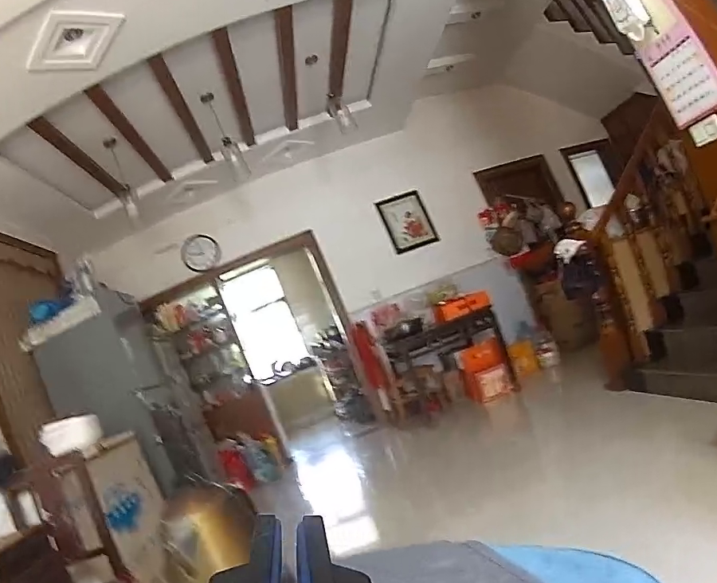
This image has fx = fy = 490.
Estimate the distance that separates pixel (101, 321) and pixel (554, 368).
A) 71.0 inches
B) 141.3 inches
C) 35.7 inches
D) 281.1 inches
B) 141.3 inches
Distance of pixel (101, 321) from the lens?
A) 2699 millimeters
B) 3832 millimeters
A) 2699 millimeters
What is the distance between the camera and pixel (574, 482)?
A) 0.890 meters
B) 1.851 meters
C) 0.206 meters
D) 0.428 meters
B) 1.851 meters
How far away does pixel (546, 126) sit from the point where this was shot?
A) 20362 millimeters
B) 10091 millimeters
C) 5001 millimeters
C) 5001 millimeters
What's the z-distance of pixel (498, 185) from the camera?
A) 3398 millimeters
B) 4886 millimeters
B) 4886 millimeters
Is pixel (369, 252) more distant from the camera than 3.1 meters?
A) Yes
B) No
A) Yes
